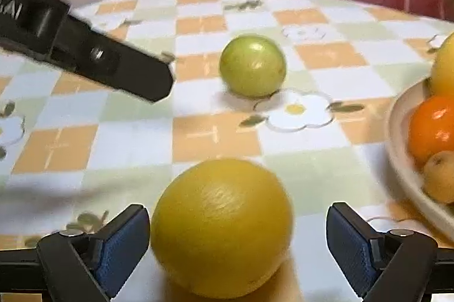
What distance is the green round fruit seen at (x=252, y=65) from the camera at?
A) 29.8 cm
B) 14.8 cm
A
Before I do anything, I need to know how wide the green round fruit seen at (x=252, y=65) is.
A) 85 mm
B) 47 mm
B
